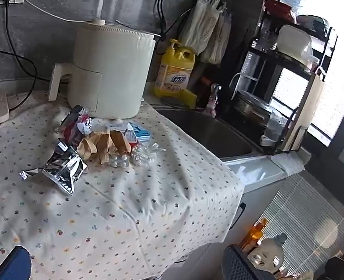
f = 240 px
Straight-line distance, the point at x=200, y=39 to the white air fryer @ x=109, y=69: 19.6 in.
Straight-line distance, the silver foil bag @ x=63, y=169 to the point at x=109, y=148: 4.8 in.
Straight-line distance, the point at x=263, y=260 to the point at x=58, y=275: 39.2 in.
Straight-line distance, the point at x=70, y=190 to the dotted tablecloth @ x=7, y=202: 4.3 in.
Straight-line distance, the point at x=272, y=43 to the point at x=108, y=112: 27.9 in.
